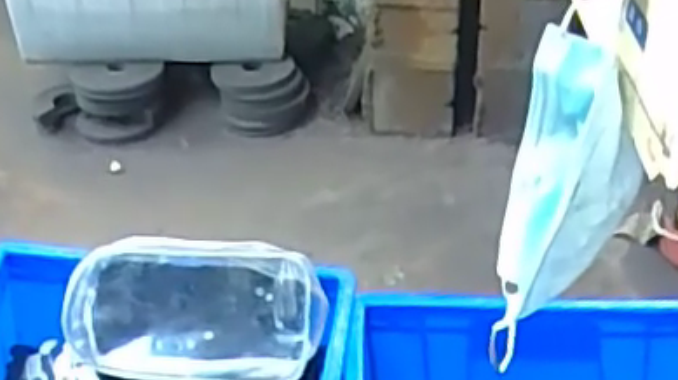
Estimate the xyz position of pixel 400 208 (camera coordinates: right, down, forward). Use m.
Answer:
(0.134, 0.040, 2.189)

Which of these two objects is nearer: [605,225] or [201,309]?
[605,225]

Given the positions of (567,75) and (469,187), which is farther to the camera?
(469,187)

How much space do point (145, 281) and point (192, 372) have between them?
3.22 inches

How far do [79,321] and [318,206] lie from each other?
140.1 cm

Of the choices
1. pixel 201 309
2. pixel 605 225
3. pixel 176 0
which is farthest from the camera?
pixel 176 0

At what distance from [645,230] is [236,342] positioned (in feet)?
4.575

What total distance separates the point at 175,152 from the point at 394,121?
508 mm

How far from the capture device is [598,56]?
52.4cm

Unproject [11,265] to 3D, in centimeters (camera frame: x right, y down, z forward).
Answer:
(-26.7, 6.2, 82.6)

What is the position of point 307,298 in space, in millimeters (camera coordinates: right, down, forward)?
(-26, 89, 813)

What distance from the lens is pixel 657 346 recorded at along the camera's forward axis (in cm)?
78.9

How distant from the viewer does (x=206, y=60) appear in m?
2.251

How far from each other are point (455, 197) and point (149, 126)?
0.715 metres

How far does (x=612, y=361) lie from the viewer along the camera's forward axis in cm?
80.4

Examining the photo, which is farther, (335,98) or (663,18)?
(335,98)

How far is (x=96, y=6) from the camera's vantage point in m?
2.163

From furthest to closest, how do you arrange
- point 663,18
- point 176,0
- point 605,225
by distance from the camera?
1. point 176,0
2. point 605,225
3. point 663,18

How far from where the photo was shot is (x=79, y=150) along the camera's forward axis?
2316 mm

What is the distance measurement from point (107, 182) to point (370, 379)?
1.563 meters

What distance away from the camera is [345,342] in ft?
2.536

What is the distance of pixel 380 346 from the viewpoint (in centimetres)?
82.9

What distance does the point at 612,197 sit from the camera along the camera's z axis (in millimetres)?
513
